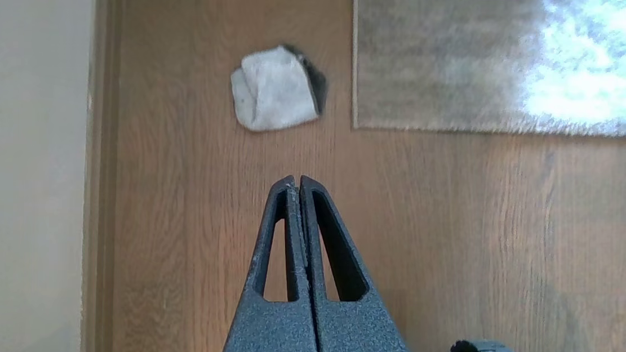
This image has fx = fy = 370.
Across, is the fluffy pale grey-white cloth bigger than 0.27 m? -> no
distance camera the rug
Measure in m. Leave out the unit. -> 0.615
